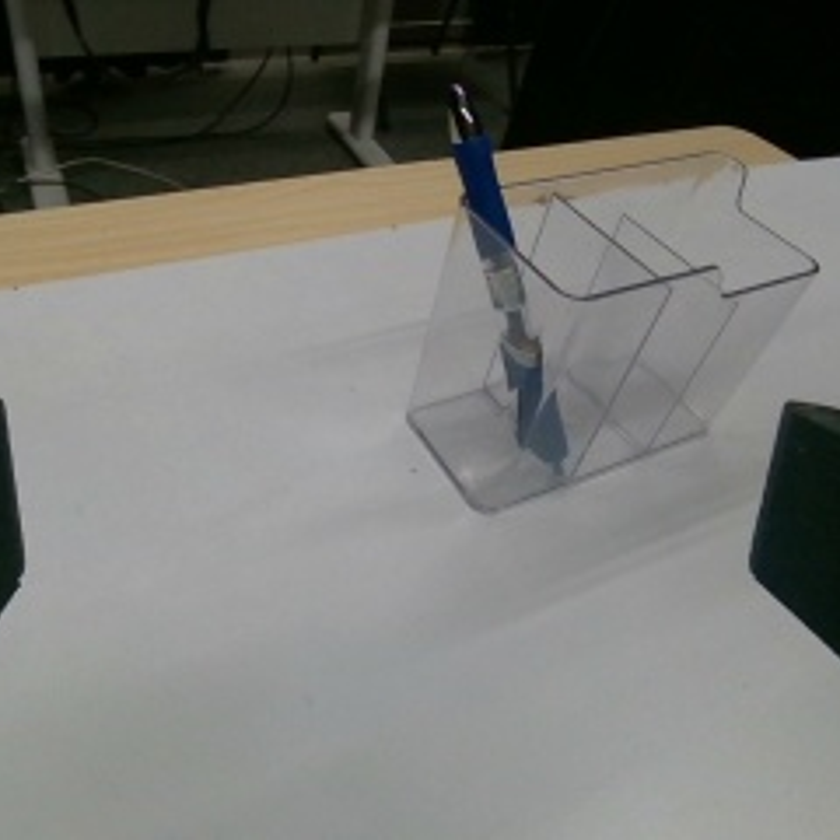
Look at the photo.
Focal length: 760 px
<question>After a left-right mirror of this image, would the part of the organizer at (663, 281) sit in the left or right half?</question>
<answer>left</answer>
<question>On which side should I place a label so it stays clear of the organizer at (663, 281), right or left?</question>
<answer>left</answer>
